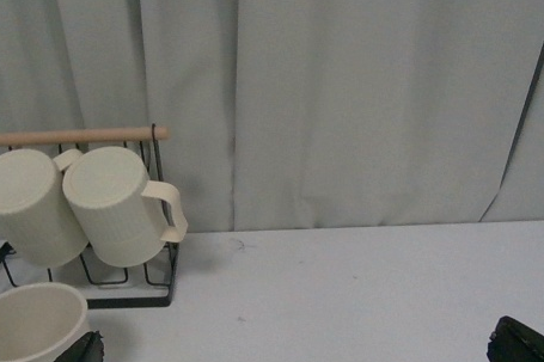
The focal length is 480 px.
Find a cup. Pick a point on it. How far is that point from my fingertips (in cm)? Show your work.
Where the fingertips would meet: at (275, 334), depth ≈ 10.0 cm
Cup: at (109, 189), depth ≈ 41.4 cm
Forward = object depth - fingertip depth = 41.4 - 10.0 = 31.4 cm
Right of the fingertips ≈ -12.0 cm
Down from the fingertips ≈ -5.6 cm
Total distance = √(forward² + right² + down²) = √(31.4² + (-12.0)² + (-5.6)²) = 34.1 cm
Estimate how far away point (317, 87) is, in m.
0.51
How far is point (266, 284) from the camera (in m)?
0.54
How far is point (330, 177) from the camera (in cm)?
57.8
